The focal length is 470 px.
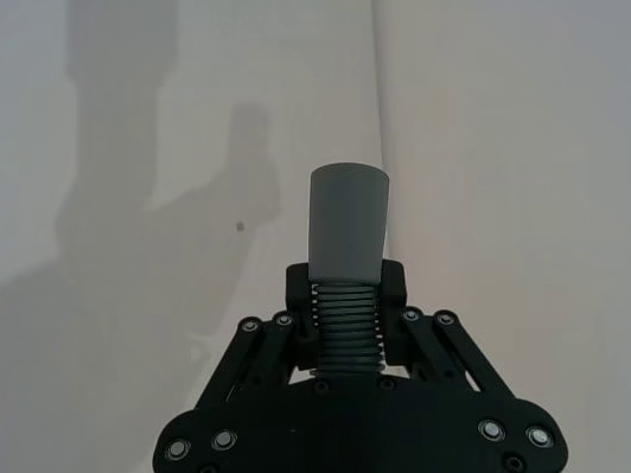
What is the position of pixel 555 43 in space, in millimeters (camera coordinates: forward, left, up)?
(328, -175, 141)

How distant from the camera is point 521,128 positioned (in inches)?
13.63

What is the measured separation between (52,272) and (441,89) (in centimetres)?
30.9

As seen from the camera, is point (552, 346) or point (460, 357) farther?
point (552, 346)

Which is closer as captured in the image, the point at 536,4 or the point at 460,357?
the point at 460,357

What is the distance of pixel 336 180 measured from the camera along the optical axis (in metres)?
0.16

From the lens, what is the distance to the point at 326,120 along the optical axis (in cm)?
30.1

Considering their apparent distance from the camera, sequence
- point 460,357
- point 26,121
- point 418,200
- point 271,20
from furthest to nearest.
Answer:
point 418,200, point 271,20, point 26,121, point 460,357

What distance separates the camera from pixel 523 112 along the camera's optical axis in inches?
13.57

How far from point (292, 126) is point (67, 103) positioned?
0.12 metres

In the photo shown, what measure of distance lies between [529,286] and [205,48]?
0.899 ft

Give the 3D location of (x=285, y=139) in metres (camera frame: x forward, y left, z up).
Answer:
(0.279, 0.018, 0.058)

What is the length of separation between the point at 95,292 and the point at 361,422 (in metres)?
0.15

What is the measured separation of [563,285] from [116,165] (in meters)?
0.29

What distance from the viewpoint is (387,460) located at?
0.10 m

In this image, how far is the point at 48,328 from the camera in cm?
20.3

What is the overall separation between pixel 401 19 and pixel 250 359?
296 mm

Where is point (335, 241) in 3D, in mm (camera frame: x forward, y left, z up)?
(161, -7, -2)

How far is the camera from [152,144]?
0.746 feet

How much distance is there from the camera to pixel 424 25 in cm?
36.4

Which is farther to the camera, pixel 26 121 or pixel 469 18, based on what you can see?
pixel 469 18

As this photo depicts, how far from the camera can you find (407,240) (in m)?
0.38

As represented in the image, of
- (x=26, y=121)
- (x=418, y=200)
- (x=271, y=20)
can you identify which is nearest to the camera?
(x=26, y=121)
